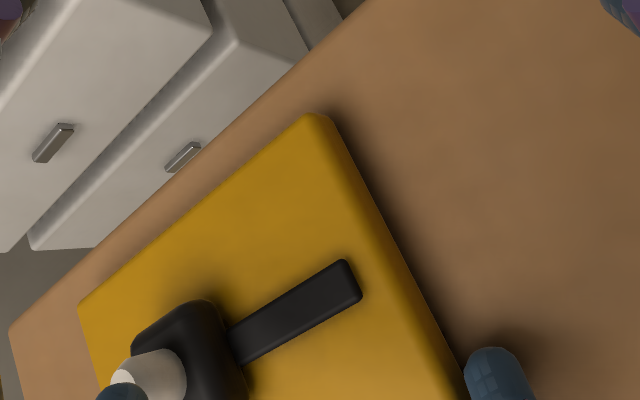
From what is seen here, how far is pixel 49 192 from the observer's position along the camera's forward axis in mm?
924

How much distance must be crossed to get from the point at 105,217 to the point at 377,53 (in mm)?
980

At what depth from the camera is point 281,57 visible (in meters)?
0.868

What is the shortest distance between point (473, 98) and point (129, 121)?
2.371 feet

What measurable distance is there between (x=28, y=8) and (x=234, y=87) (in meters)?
0.771

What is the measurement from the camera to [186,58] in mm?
763

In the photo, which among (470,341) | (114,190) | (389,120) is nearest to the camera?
(470,341)

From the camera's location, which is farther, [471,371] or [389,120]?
[389,120]

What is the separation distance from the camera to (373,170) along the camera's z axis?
24.8cm

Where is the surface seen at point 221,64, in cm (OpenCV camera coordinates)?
(-15.0, -20.7, 81.0)

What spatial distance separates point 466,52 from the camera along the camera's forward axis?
22.4 centimetres

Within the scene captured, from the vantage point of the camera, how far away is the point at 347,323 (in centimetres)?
22.9

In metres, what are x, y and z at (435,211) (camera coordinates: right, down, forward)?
(0.050, 0.005, 0.231)

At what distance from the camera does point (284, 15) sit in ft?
3.185

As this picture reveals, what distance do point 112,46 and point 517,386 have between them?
0.651 metres

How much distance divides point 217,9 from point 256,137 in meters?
0.584

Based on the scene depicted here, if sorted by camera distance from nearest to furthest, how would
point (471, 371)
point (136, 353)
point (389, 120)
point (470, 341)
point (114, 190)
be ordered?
point (471, 371)
point (470, 341)
point (389, 120)
point (136, 353)
point (114, 190)

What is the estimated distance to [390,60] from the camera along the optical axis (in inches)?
9.62

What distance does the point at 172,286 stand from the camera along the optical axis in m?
0.293

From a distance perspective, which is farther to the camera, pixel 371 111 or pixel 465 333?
pixel 371 111

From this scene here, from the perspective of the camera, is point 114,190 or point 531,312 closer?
point 531,312

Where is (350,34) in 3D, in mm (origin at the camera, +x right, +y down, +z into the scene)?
(15, -80, 257)

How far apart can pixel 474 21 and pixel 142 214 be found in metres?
0.232
